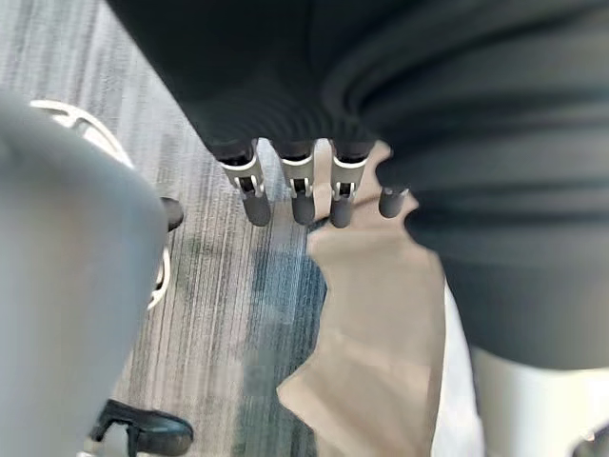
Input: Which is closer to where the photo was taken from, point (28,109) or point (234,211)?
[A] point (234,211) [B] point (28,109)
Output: [B]
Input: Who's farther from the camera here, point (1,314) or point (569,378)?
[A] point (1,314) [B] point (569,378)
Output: [A]
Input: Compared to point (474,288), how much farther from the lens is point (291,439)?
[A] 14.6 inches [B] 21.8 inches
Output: [B]
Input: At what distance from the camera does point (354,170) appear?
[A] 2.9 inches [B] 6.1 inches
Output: [B]
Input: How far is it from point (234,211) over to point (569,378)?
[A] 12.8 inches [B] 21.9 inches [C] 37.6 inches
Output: [B]
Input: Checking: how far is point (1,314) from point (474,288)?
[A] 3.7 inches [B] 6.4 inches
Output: [B]
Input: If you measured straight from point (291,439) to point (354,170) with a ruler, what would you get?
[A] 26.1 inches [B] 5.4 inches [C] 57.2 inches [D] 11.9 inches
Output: [A]
